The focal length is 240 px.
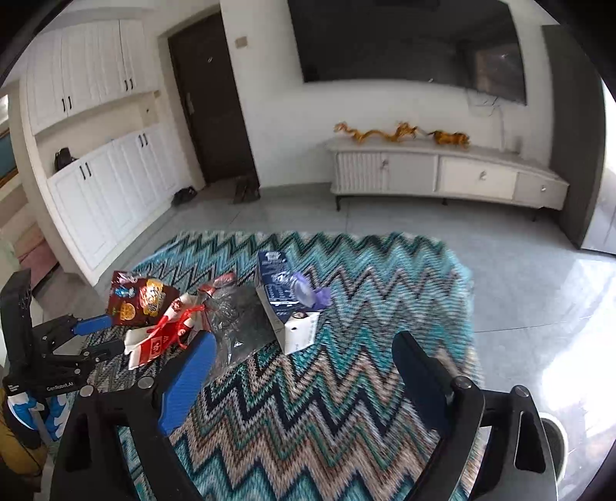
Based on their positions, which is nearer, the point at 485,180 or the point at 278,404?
the point at 278,404

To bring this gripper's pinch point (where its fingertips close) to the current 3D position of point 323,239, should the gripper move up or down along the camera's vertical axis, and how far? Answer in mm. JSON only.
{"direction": "up", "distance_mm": 84}

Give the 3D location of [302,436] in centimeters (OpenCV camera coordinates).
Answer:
(-0.1, 15.2, 17.7)

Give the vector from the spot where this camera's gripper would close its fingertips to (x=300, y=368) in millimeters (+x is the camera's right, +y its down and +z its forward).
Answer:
(-5, 68, 104)

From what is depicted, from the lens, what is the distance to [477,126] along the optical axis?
1052 millimetres

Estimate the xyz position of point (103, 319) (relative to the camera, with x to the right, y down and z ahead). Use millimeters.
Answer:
(-251, 64, 213)

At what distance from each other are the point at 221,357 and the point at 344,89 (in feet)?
5.043

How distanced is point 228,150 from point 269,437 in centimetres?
254.9

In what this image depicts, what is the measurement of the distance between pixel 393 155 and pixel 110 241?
2.192 m

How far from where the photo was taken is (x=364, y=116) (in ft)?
4.025

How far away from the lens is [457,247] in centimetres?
100.9

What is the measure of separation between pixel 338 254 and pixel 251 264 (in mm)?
141

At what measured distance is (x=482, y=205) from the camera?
126.4 centimetres

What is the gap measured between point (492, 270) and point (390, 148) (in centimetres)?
81.9

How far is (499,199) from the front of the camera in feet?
3.578

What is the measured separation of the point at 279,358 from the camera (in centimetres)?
24.5

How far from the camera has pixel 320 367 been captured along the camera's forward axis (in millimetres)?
230

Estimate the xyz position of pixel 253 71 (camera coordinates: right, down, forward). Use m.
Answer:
(-0.335, -1.319, 1.153)

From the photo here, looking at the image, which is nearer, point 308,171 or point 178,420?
point 178,420

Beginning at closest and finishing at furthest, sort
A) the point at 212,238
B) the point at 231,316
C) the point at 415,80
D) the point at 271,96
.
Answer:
the point at 231,316 < the point at 212,238 < the point at 415,80 < the point at 271,96

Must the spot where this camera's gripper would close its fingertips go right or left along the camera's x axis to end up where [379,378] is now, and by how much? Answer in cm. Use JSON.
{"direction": "right", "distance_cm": 7.3}

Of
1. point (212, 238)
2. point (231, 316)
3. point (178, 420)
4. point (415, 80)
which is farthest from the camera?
point (415, 80)

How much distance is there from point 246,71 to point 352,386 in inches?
70.52

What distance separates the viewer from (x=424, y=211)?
1.292 m

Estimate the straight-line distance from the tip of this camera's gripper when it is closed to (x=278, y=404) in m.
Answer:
0.125

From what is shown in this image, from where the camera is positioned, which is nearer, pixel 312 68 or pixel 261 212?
pixel 312 68

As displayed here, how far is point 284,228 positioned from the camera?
1362 millimetres
